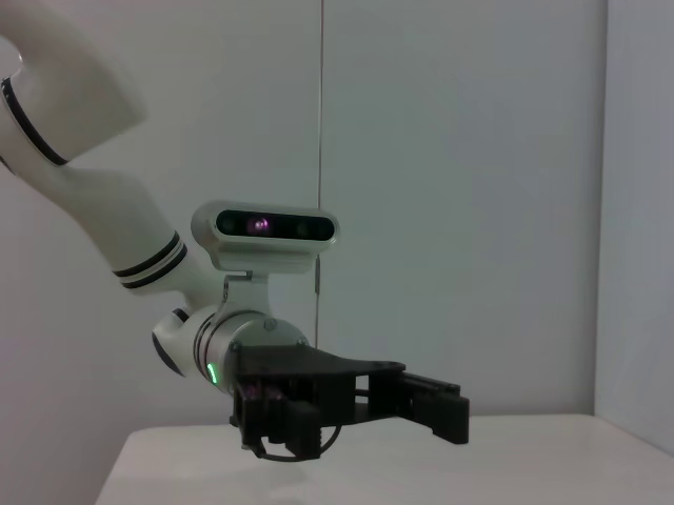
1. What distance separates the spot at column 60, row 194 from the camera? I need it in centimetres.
42.2 cm
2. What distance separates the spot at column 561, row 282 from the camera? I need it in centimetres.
82.7 cm
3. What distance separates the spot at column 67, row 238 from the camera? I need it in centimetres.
70.9 cm
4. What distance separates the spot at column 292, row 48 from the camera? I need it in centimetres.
72.8 cm
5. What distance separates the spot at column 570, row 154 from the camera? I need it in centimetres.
81.1 cm
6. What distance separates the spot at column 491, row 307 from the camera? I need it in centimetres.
81.1 cm
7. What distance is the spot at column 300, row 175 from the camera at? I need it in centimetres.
74.5 cm
